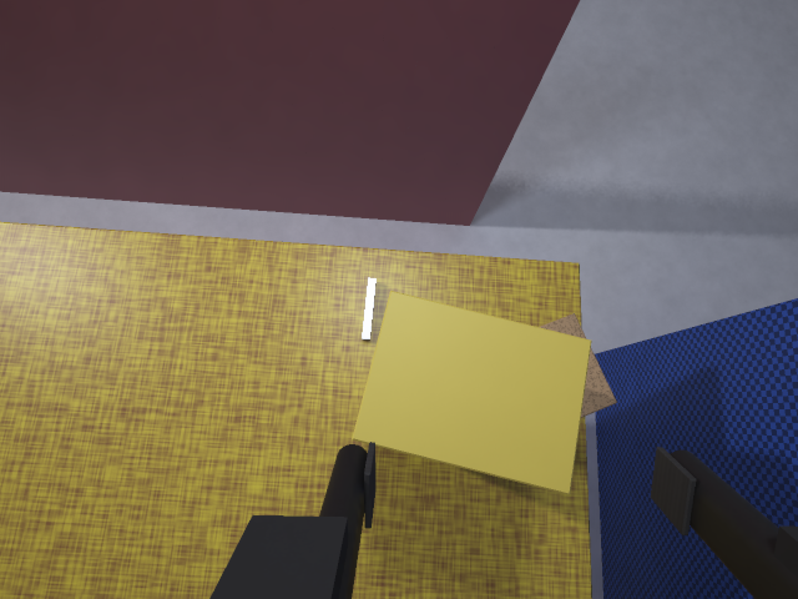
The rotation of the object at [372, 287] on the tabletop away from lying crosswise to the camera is 85 deg.
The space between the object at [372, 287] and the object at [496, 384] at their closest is 1.9cm.
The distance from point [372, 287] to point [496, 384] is 27.1cm.
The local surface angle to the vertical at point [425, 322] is 90 deg.
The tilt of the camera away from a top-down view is 14 deg.
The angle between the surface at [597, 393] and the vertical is 90 deg.
